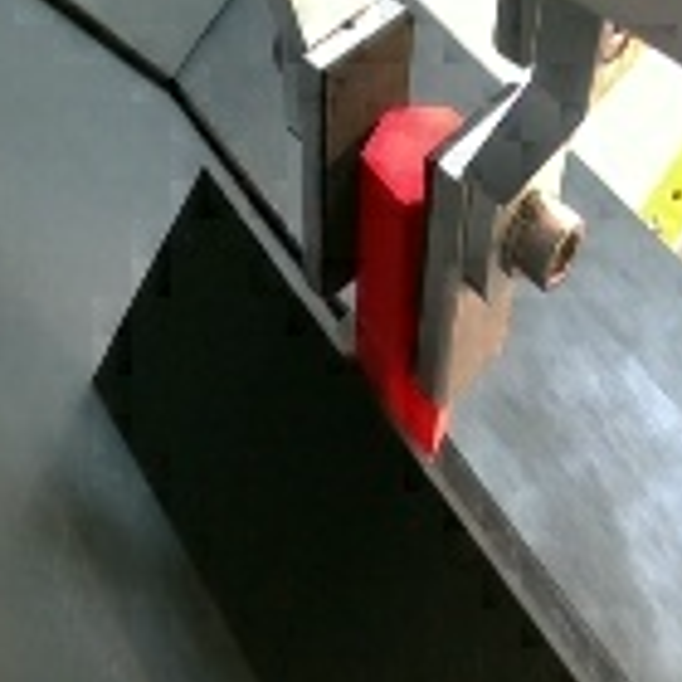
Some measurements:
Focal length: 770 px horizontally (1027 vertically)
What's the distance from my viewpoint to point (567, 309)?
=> 0.439 meters.
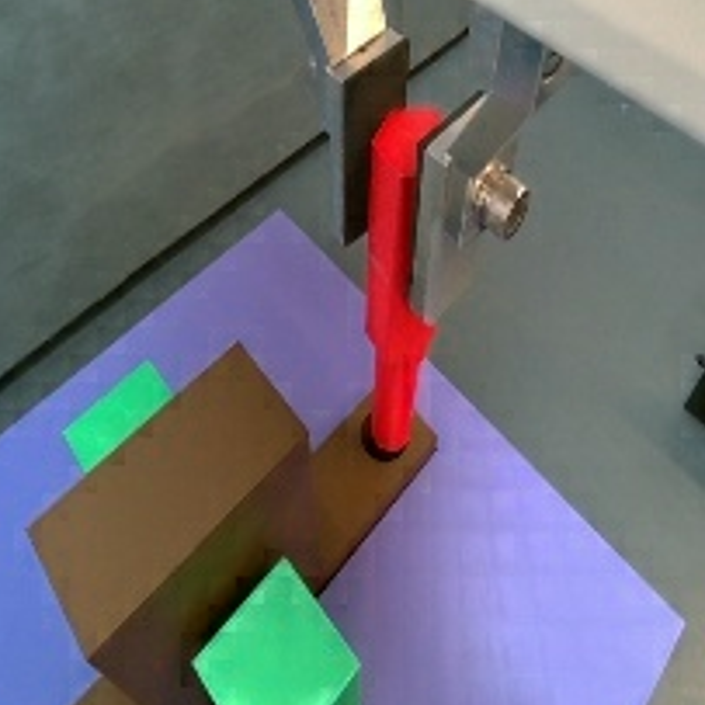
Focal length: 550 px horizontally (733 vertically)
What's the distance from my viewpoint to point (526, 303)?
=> 0.331 meters.
